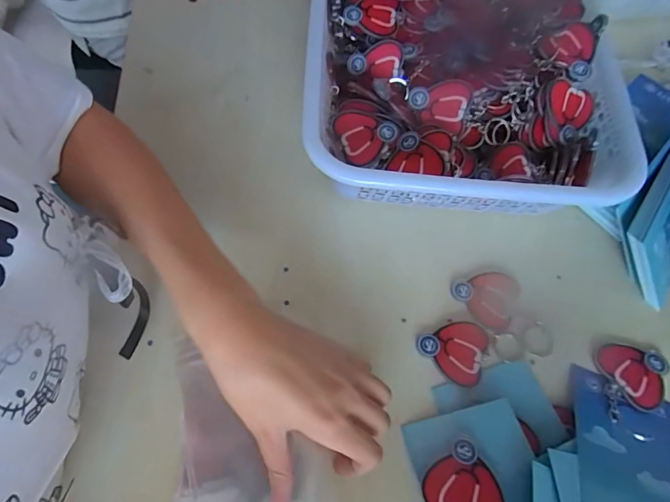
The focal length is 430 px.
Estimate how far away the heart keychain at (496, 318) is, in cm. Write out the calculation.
Edge pixels: (477, 272), (544, 357)
Real span: about 9.0 cm
Apparent span = sqrt((544 - 477)^2 + (357 - 272)^2) = 108 px
Distance = focal length * real span / apparent span = 430 * 9.0 / 108 = 35.8 cm
